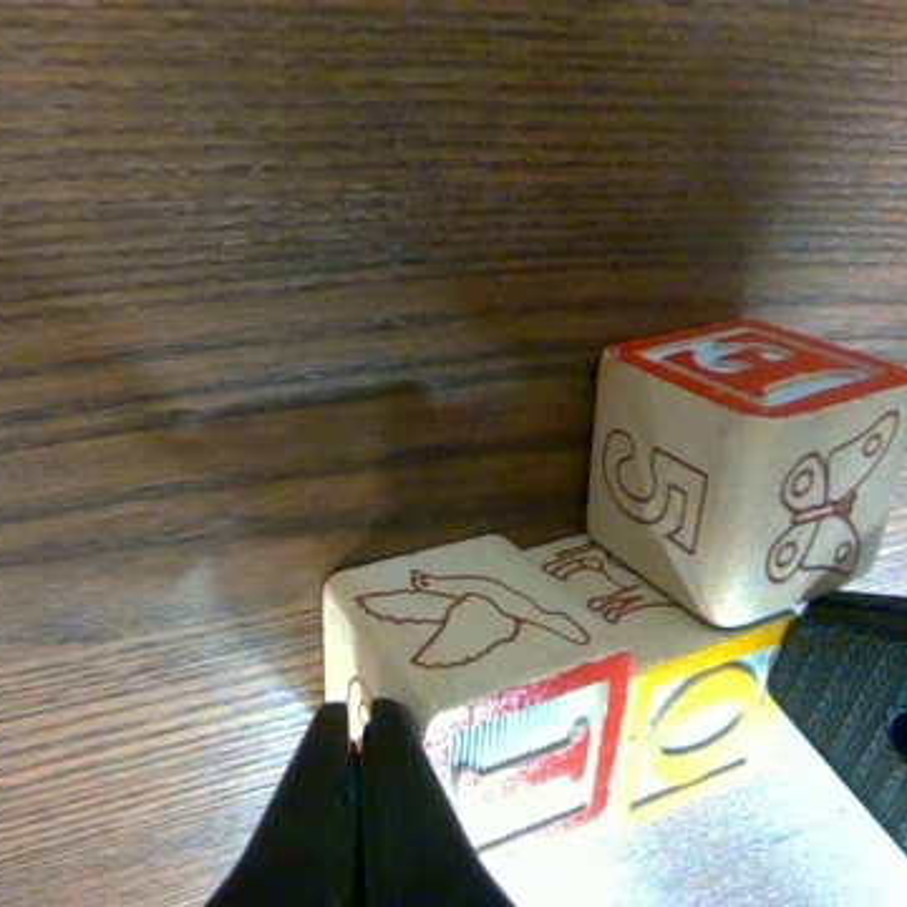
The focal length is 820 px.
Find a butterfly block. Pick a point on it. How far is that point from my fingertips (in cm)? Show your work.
Where the fingertips would meet: at (360, 745), depth ≈ 9.5 cm
Butterfly block: at (754, 419), depth ≈ 9.7 cm
Forward = object depth - fingertip depth = 9.7 - 9.5 = 0.2 cm
Right of the fingertips ≈ 4.7 cm
Down from the fingertips ≈ -3.8 cm
Total distance = sqrt(forward^2 + right^2 + down^2) = sqrt(0.2^2 + 4.7^2 + (-3.8)^2) = 6.0 cm
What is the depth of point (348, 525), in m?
0.11
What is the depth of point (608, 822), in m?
0.11
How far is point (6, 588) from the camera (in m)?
0.10
